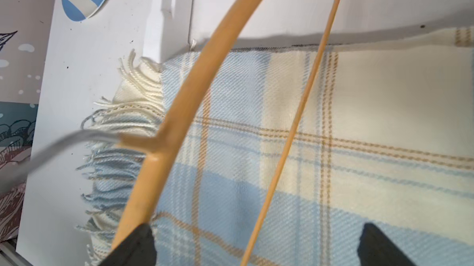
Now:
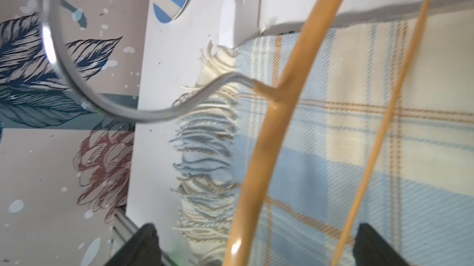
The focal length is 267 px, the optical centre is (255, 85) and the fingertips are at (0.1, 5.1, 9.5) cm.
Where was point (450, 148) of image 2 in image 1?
[374, 178]
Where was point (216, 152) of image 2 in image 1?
[137, 179]
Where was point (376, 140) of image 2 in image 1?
[308, 168]
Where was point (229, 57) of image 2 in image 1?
[154, 72]
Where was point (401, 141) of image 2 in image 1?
[330, 171]
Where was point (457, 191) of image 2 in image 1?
[379, 220]
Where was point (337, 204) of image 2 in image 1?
[269, 234]
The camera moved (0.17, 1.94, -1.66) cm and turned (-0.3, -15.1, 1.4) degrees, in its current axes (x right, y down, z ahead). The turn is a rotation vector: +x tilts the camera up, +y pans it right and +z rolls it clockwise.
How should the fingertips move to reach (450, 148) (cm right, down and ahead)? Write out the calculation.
Same point in image 1: (374, 178)
Lens distortion: small
With the camera's turn undone = (374, 178) rotated by (0.3, 15.1, -1.4) degrees = (475, 188)
Parallax in y = 188 − 148 = 40 px
Pixels from centre = 188 − 85 = 103 px
Depth = (focal length × move down − pixels from centre × move ahead) / parallax = (267 × 1.94 − 103 × (-1.66)) / 40 = (517.98 − (-170.98)) / 40 = 688.96 / 40 = 17.2 cm
Right of the camera ≈ 12.6 cm
Down from the camera ≈ 3.8 cm
From the fingertips = (right, down, depth) − fingertips = (12.6, 3.8, 17.2) − (0.1, 5.1, 9.5) = (12.5, -1.3, 7.7) cm
Between the fingers? no
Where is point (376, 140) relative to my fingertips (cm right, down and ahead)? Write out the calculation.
Same point in image 1: (308, 168)
Lens distortion: small
With the camera's turn undone = (308, 168) rotated by (0.3, 15.1, -1.4) degrees = (389, 172)
Parallax in y = 172 − 140 = 32 px
Pixels from centre = 172 − 85 = 87 px
Depth = (focal length × move down − pixels from centre × move ahead) / parallax = (267 × 1.94 − 87 × (-1.66)) / 32 = (517.98 − (-144.42)) / 32 = 662.4 / 32 = 20.7 cm
Right of the camera ≈ 9.4 cm
Down from the camera ≈ 4.0 cm
From the fingertips = (right, down, depth) − fingertips = (9.4, 4.0, 20.7) − (0.1, 5.1, 9.5) = (9.3, -1.1, 11.2) cm
Between the fingers? no
